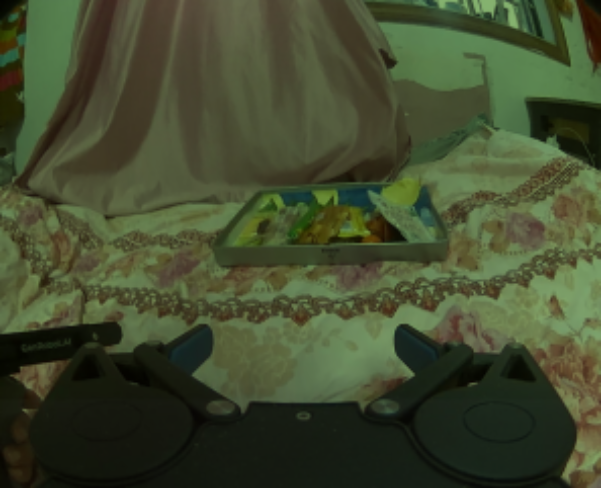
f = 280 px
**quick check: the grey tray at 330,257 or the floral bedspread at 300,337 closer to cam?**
the floral bedspread

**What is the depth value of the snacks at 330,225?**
about 0.410 metres

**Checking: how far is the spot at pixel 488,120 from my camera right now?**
about 0.744 metres

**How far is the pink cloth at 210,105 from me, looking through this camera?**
about 0.655 metres

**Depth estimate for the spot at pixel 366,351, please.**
about 0.259 metres

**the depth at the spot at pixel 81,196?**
about 0.586 metres

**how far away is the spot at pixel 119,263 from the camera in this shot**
about 0.462 metres

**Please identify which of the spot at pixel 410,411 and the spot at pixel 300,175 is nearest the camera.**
the spot at pixel 410,411

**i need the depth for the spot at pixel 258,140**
about 0.708 metres

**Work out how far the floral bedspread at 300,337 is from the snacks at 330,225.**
about 0.186 metres

